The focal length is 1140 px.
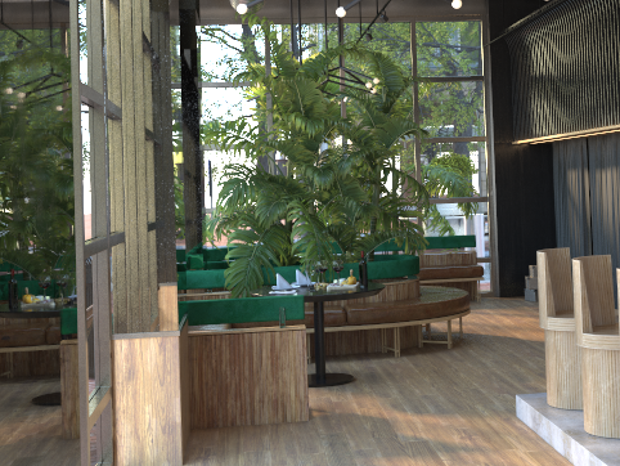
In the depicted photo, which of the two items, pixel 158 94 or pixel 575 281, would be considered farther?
pixel 158 94

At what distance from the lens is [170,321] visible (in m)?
6.83

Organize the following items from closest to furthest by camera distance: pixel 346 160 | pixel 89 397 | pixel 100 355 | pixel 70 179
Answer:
pixel 70 179 → pixel 89 397 → pixel 100 355 → pixel 346 160

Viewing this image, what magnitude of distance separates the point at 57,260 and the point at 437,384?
6.68m

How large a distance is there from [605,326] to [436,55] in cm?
907

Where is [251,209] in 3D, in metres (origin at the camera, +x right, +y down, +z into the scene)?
(-0.56, -0.24, 11.25)

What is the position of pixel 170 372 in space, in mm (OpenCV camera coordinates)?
(-795, 800, 6846)

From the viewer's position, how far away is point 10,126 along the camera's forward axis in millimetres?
2126

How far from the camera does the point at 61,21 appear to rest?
272 centimetres

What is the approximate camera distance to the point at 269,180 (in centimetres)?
1142

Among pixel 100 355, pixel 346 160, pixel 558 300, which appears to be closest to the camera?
pixel 100 355

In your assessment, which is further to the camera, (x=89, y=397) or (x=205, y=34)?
(x=205, y=34)

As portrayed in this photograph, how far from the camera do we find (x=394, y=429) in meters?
7.49

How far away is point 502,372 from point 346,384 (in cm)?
128

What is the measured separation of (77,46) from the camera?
5.72 metres

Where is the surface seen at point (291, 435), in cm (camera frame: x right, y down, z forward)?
(-10, 129, 749)

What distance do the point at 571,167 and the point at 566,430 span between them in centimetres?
785

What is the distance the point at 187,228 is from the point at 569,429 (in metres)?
5.15

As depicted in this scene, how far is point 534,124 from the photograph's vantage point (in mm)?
13874

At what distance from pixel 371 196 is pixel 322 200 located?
74 cm

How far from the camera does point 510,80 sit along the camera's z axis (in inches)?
589

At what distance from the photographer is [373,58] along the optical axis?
11.5 metres

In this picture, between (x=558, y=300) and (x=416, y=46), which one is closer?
(x=558, y=300)
